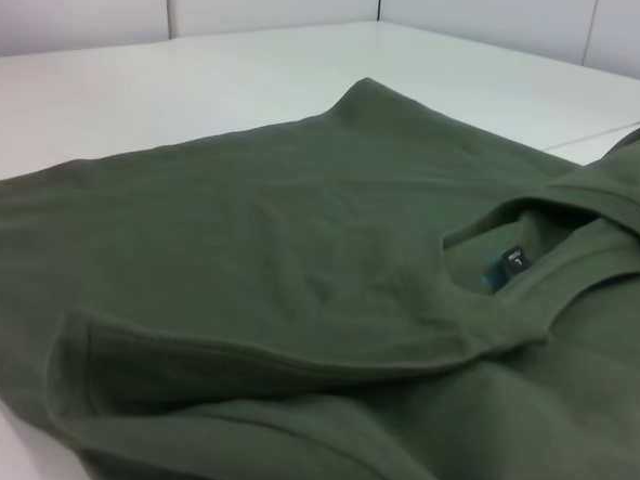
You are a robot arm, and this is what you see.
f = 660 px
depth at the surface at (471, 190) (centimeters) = 49.4
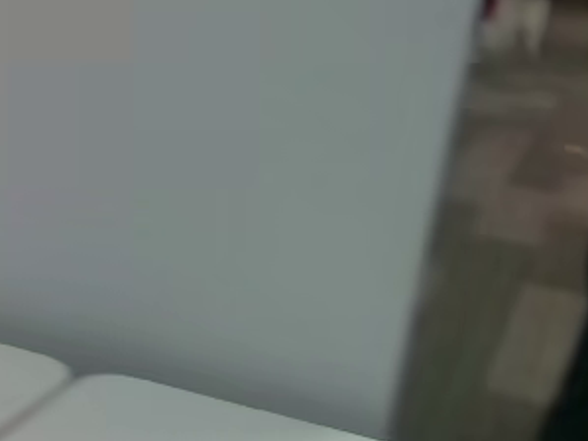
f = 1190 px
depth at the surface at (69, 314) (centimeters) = 79.4
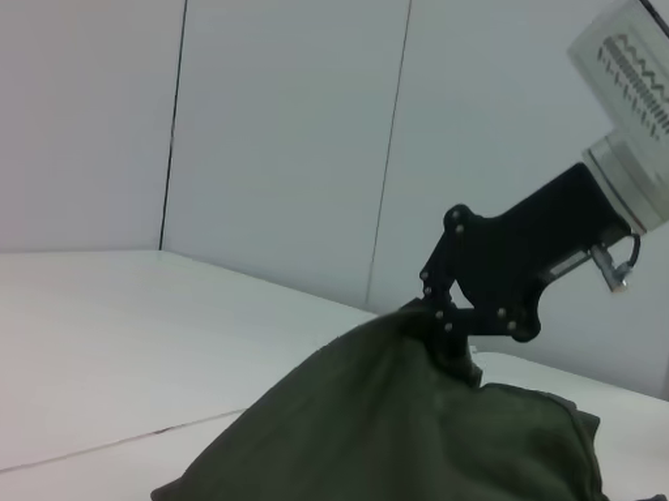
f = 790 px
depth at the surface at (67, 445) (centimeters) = 51.3
